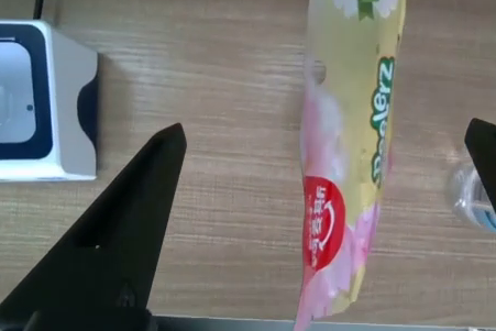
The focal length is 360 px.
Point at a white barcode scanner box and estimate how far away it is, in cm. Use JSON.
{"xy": [22, 72], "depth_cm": 23.6}
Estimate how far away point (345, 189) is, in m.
0.133
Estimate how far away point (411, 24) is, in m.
0.314
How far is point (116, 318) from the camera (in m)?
0.061
